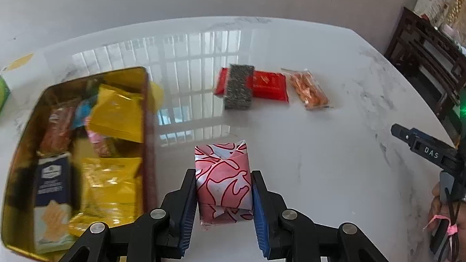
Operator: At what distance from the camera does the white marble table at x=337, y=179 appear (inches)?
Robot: 8.2 in
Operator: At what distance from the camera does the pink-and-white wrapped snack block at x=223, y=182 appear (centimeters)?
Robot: 10.5 cm
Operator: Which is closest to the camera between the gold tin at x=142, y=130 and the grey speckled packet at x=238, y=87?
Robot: The gold tin
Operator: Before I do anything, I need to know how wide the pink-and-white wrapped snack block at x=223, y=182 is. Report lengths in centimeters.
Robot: 2.9 cm
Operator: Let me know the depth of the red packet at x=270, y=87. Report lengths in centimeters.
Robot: 28.8 cm
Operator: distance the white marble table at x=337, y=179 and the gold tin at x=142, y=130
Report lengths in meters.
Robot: 0.222 m
